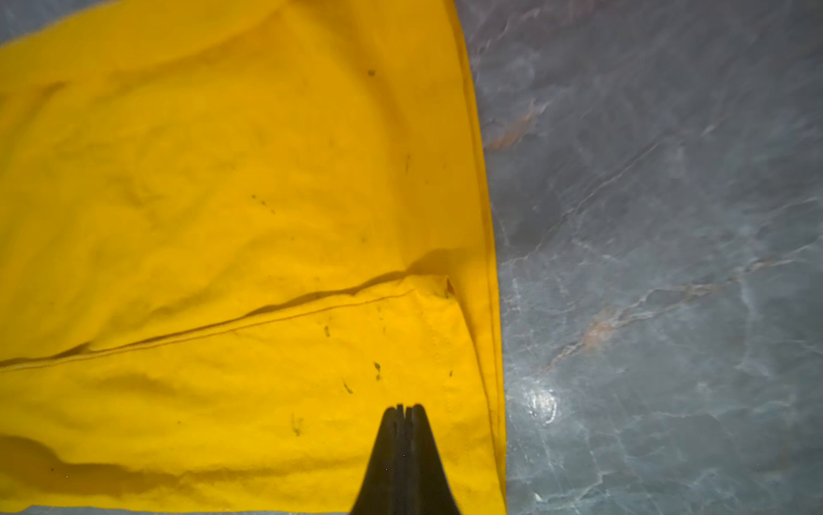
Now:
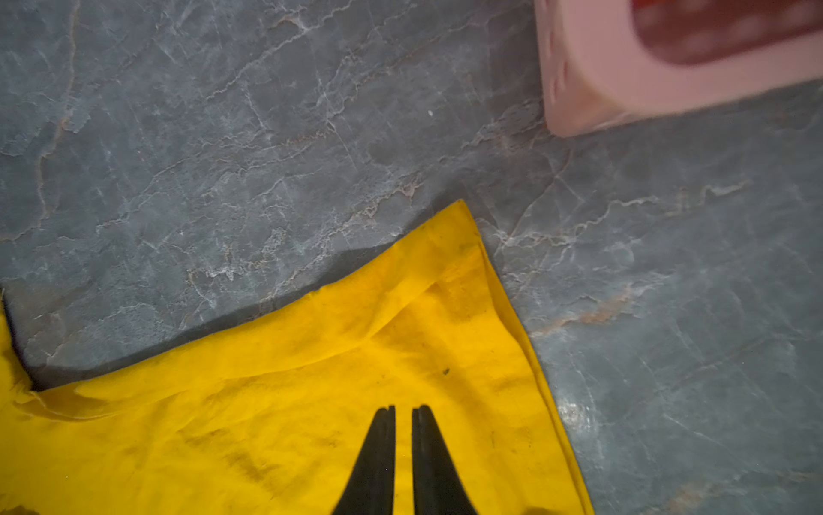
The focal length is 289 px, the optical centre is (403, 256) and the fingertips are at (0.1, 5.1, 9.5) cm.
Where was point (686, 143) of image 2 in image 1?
out of view
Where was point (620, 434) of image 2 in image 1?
[534, 268]
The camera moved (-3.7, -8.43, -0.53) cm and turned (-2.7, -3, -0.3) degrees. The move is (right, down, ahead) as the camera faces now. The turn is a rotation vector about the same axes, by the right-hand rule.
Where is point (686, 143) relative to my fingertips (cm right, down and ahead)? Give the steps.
In image 1: out of view, so can't triangulate
Estimated depth: about 11.8 cm
Right of the camera: about 11.6 cm
Down from the camera: about -4.3 cm
From the fingertips = (right, down, depth) - fingertips = (11.6, -4.3, 11.8) - (0.1, 5.1, 9.5) = (11.5, -9.4, 2.3) cm
Would closing now pinch that exact spot? no
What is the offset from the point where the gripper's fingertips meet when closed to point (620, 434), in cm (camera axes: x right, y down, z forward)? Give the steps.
In image 1: (534, 268)
Lens distortion: small
Corrected for the turn = (534, 268) rotated by (2.7, 3, 0.3) degrees = (553, 255)
Shift in y = 255 - 434 = -179 px
Pixels from centre = 255 - 256 = -1 px
Depth = (focal length * move down - pixels from centre * move ahead) / shift = (289 * (-8.43) - (-1) * (-0.53)) / (-179) = (-2436.27 - 0.53) / (-179) = -2436.8 / (-179) = 13.6 cm
Right of the camera: about 10.3 cm
Down from the camera: about 7.8 cm
From the fingertips = (right, down, depth) - fingertips = (10.3, 7.8, 13.6) - (0.1, 5.1, 9.5) = (10.2, 2.7, 4.1) cm
Would closing now pinch that exact spot? no
